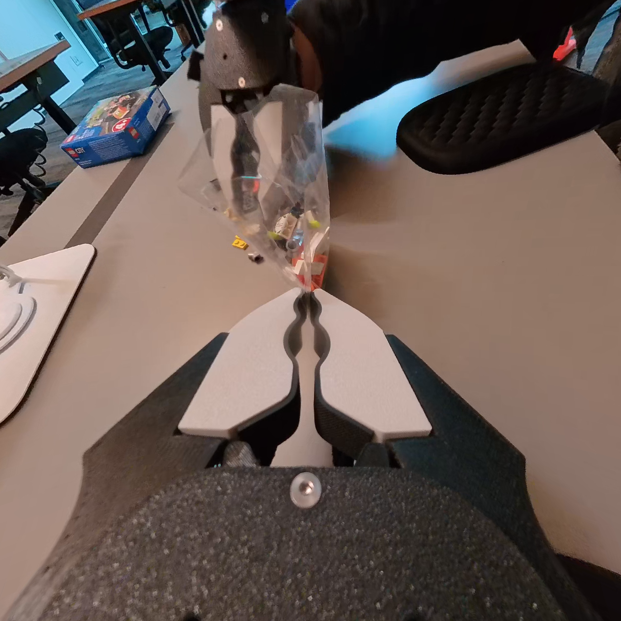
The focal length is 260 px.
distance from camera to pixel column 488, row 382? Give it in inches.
About 6.3 inches.
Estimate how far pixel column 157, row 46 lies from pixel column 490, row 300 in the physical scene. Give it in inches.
About 150.4 inches.
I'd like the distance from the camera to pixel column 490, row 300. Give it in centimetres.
Roughly 18.6 centimetres from the viewpoint.
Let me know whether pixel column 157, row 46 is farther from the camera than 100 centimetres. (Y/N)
Y
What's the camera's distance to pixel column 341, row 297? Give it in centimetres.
21.6 centimetres, roughly.
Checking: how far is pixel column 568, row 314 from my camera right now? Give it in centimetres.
It's roughly 16.9 centimetres from the lens.
